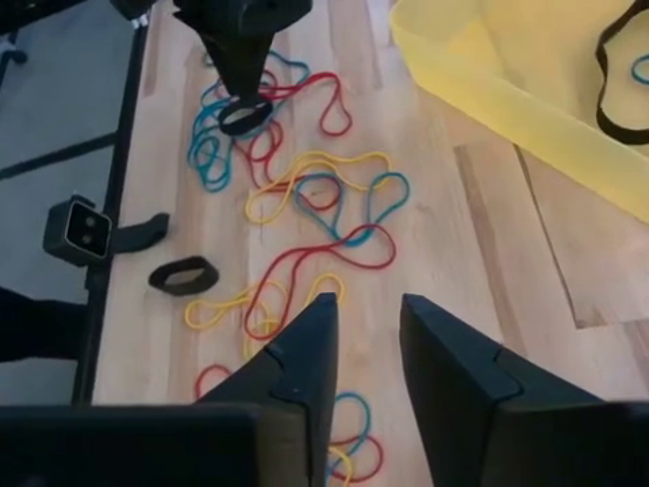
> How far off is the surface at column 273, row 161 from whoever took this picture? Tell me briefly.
About 39.8 cm.
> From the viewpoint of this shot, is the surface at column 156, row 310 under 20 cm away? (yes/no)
No
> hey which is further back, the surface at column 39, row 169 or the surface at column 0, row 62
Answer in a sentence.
The surface at column 0, row 62 lies farther out.
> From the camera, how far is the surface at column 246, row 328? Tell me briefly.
About 33.8 cm.
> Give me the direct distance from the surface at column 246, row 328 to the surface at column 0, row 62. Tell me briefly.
About 288.1 cm apart.
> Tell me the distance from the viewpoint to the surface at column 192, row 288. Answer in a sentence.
That's 36.1 cm.
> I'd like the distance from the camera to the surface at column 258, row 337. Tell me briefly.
About 33.2 cm from the camera.
